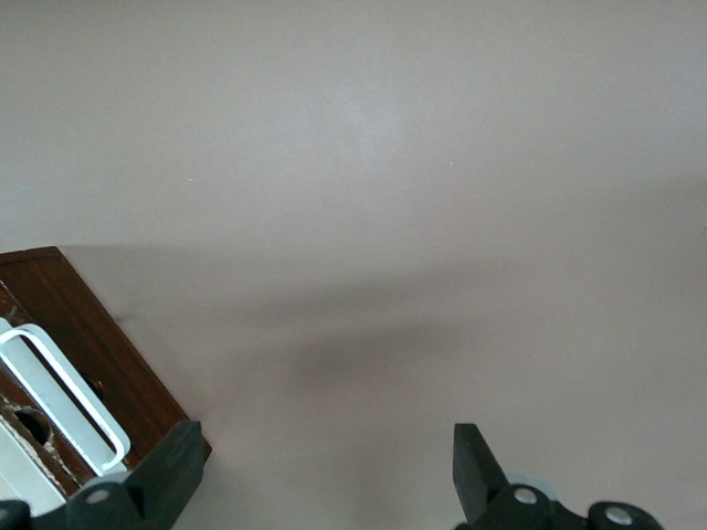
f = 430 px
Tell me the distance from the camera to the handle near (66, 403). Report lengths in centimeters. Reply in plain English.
The distance between the lens and the handle near (66, 403) is 41.8 centimetres.
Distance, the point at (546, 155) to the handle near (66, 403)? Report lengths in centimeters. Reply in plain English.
The direct distance between the point at (546, 155) and the handle near (66, 403) works out to 60.9 centimetres.
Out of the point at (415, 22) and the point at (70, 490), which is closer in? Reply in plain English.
Of the point at (415, 22) and the point at (70, 490), the one in front from the camera's view is the point at (70, 490).
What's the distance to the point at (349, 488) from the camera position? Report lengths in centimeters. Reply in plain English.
From the viewpoint of this photo, the point at (349, 488) is 62.9 centimetres away.
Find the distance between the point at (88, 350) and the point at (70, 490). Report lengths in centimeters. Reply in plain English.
Measured point to point, the point at (88, 350) and the point at (70, 490) are 16.4 centimetres apart.
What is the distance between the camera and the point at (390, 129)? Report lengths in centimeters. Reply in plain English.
The image puts the point at (390, 129) at a depth of 53.5 centimetres.
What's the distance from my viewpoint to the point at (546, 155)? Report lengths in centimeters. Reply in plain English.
The estimated depth of the point at (546, 155) from the camera is 54.4 centimetres.
